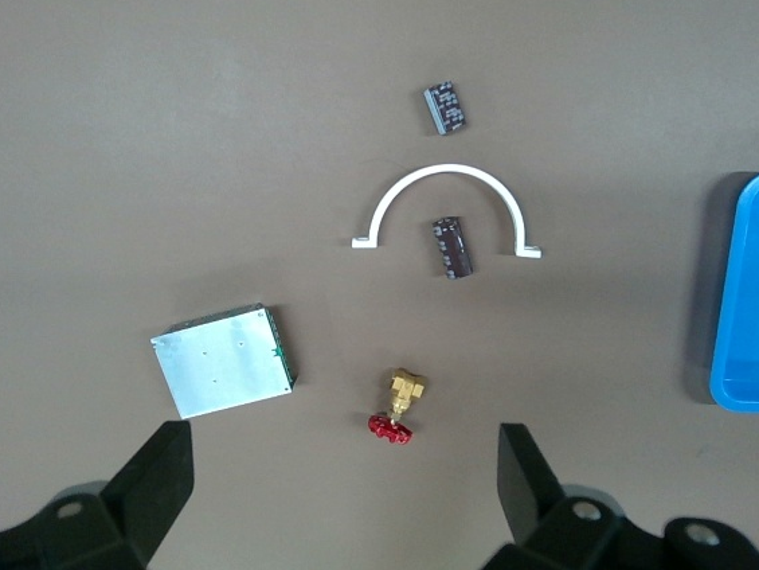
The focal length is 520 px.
Query: Horizontal direction for moving the white arc bracket to the blue tray seen at [756, 370]? (left/right)
Format: JSON
Result: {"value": "right"}
Query: In this gripper camera view, is the silver box seen at [222, 362] too wide to fit between fingers that open to 70 mm? Format: JSON
Result: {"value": true}
Query: Say right or left: which way should the silver box seen at [222, 362] move to be centred horizontally in this photo? Format: JSON
Result: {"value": "right"}
Query: In the camera image, is the blue tray seen at [756, 370] up or down from the white arc bracket? Format: JSON
Result: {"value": "down"}
Query: To get to the white arc bracket, what vertical direction in the photo does the silver box seen at [222, 362] need to move in? Format: JSON
Result: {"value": "up"}
